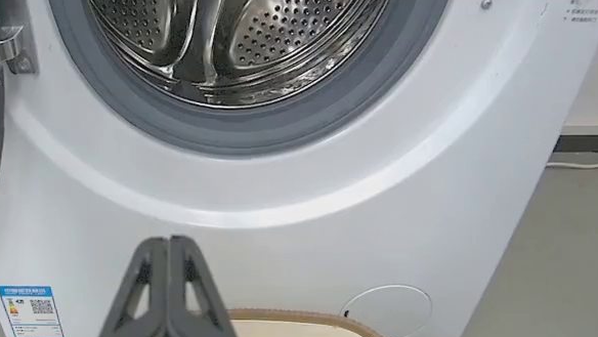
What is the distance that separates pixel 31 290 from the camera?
540 mm

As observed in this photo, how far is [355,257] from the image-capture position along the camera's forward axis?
1.914 feet

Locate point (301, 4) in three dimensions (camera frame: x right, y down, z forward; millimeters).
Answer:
(-1, -246, 803)

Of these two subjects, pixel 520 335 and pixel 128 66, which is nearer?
pixel 128 66

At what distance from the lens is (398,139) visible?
0.529 m

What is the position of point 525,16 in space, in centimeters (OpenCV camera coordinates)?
(18.6, -12.6, 48.2)

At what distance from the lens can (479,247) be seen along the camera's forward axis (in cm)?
60.2

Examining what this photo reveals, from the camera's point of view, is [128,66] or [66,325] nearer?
[128,66]

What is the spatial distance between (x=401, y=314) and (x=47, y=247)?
43.8 cm

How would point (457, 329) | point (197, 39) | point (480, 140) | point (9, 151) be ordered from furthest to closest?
point (197, 39), point (457, 329), point (480, 140), point (9, 151)

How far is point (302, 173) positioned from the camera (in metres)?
0.532

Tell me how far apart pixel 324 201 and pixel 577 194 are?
0.755 meters

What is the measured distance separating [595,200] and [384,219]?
71.1cm

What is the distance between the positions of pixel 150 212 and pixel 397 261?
285mm

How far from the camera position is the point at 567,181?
1142 mm

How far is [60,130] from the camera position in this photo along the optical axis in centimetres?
46.3

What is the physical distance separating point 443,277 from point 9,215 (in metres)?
0.497

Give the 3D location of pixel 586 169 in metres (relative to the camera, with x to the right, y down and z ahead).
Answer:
(0.587, 0.007, 1.189)

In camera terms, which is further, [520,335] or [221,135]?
[520,335]

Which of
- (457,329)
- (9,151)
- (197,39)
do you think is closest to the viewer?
(9,151)

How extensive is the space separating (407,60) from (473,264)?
0.262m

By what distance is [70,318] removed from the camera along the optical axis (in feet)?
1.878

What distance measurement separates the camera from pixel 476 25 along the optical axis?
48.2 cm
